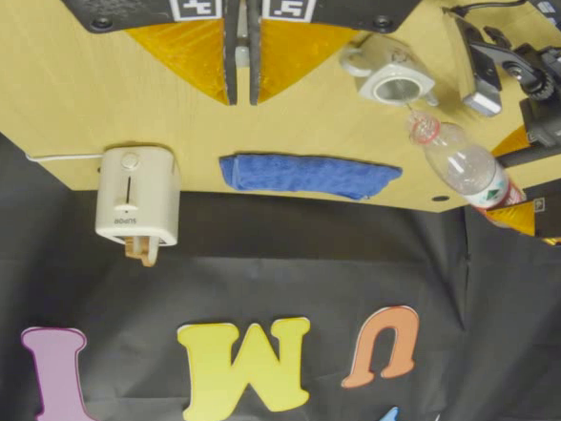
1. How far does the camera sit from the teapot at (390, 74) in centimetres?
Approx. 22.2 cm
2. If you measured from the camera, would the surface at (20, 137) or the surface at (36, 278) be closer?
The surface at (20, 137)
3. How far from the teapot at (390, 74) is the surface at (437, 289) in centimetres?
Approx. 118.8 cm
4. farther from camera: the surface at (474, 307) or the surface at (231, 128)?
The surface at (474, 307)
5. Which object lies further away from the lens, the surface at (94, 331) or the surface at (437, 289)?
The surface at (437, 289)
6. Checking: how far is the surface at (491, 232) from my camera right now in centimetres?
Approx. 120.8 cm
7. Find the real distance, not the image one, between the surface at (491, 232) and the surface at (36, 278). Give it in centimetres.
Approx. 167.6 cm
